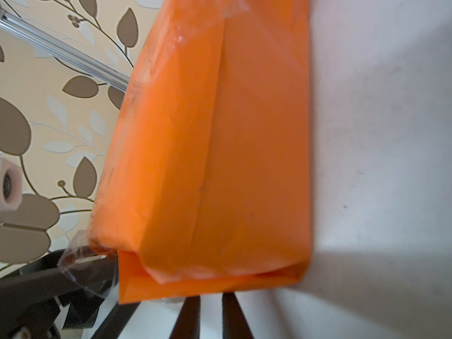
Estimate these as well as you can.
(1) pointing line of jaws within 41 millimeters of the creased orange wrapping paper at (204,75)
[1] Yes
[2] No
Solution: 2
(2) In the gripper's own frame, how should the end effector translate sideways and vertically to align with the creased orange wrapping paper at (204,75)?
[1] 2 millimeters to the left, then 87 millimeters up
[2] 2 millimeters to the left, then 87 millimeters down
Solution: 1
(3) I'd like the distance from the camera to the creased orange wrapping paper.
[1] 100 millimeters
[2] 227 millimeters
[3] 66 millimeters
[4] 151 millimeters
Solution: 3
